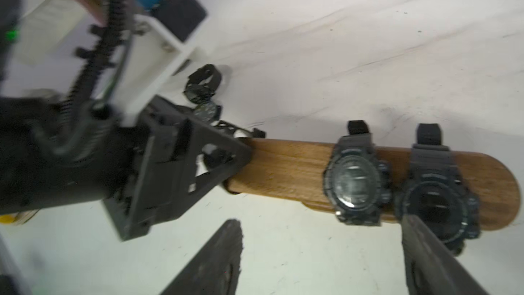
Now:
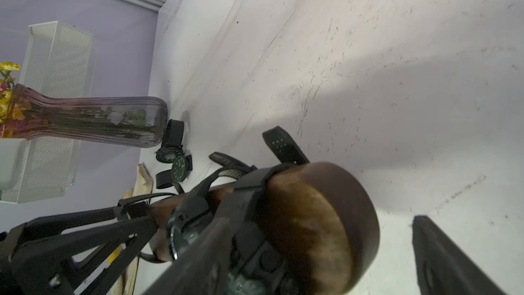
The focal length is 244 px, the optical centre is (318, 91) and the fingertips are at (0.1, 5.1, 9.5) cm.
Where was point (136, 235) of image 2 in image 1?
[235, 156]
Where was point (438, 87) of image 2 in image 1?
[515, 156]
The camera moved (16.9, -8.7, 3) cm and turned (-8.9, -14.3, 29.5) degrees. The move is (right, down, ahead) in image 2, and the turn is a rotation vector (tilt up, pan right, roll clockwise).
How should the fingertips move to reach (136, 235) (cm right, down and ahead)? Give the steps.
Same point in image 1: (235, 156)
Lens distortion: small
With the camera's turn undone = (235, 156) rotated by (8.9, 14.3, -29.5) degrees = (328, 132)
Shift in x = 328 - 136 = 192 px
Pixels from centre = 328 - 318 = 10 px
Depth = (focal length * move right - pixels from centre * move ahead) / shift = (244 * 16.9 - 10 * 3) / 192 = (4123.6 - 30) / 192 = 4093.6 / 192 = 21.3 cm
Right of the camera: about -16.0 cm
Down from the camera: about 11.7 cm
Offset = (right, down, depth) - fingertips = (-16.0, 11.7, 21.3) - (0.1, 5.1, 9.5) = (-16.1, 6.6, 11.8) cm
Is that point where the fingertips would close? no
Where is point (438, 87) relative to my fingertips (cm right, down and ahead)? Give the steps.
Same point in image 1: (515, 156)
Lens distortion: small
With the camera's turn undone = (515, 156) rotated by (8.9, 14.3, -29.5) degrees = (643, -24)
Shift in x = 643 - 438 = 205 px
Pixels from centre = 643 - 318 = 325 px
Depth = (focal length * move right - pixels from centre * move ahead) / shift = (244 * 16.9 - 325 * 3) / 205 = (4123.6 - 975) / 205 = 3148.6 / 205 = 15.4 cm
Right of the camera = (x - centre x) * depth / focal length = (438 - 318) * 15.4 / 244 = 7.6 cm
Down from the camera = (y - centre y) * depth / focal length = (87 - 91) * 15.4 / 244 = -0.3 cm
Offset = (right, down, depth) - fingertips = (7.6, -0.3, 15.4) - (0.1, 5.1, 9.5) = (7.5, -5.4, 5.9) cm
Is that point where the fingertips would close? no
